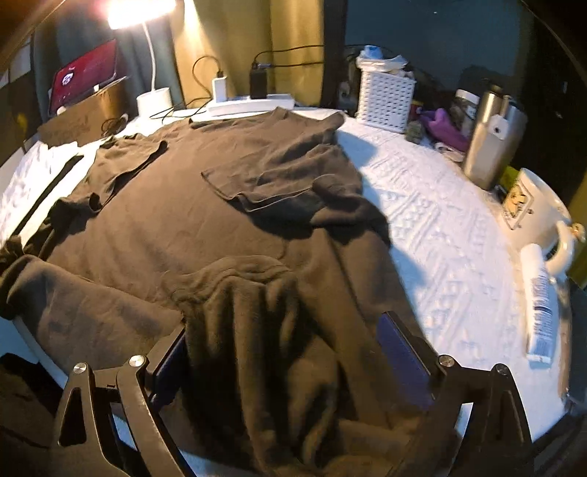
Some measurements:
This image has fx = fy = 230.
Q: Of pixel (215, 83) and pixel (298, 313), which has the smaller depth?
A: pixel (298, 313)
Q: Of pixel (252, 410) and pixel (334, 305), which has the smaller depth?
A: pixel (252, 410)
Q: Of pixel (349, 325) and pixel (153, 219), which has the smaller depth?
A: pixel (349, 325)
Q: Pixel (459, 305) — depth (centimetres)? Number only.
A: 13.7
Q: From pixel (298, 313), how far is pixel (153, 219) (centimetres)? Number only.
A: 16.4
